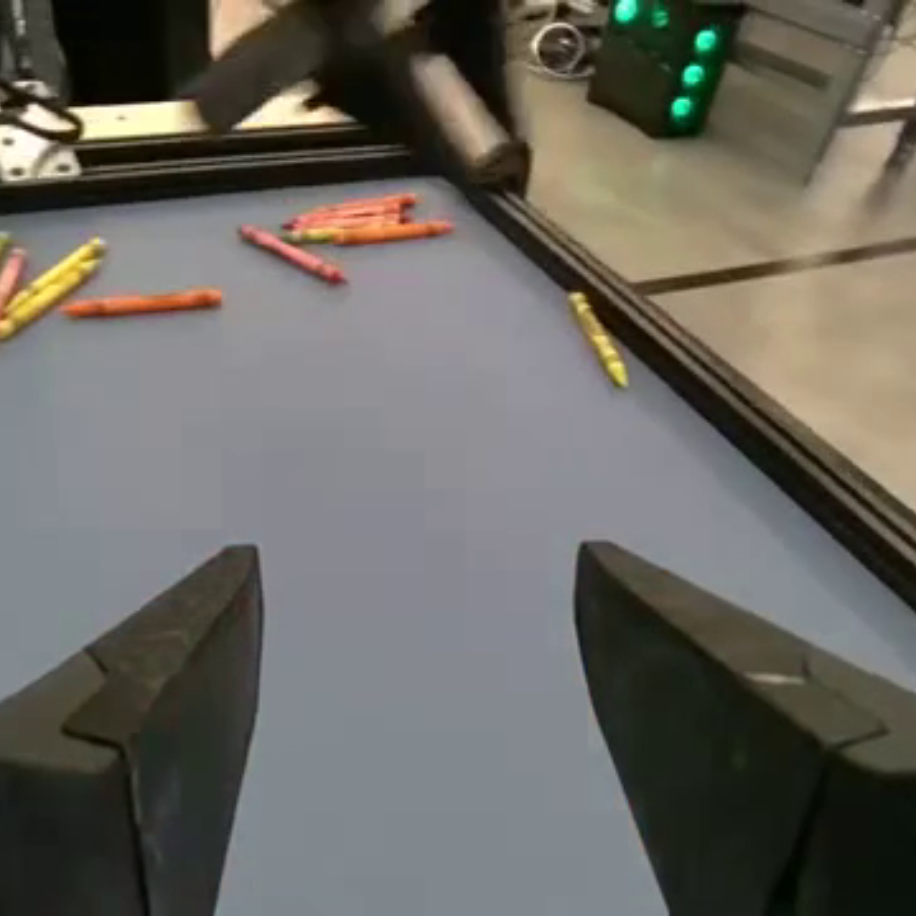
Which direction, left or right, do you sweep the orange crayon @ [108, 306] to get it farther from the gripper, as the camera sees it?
left
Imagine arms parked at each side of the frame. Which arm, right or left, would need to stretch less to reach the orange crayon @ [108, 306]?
left
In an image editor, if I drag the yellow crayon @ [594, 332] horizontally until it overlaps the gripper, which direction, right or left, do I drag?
left
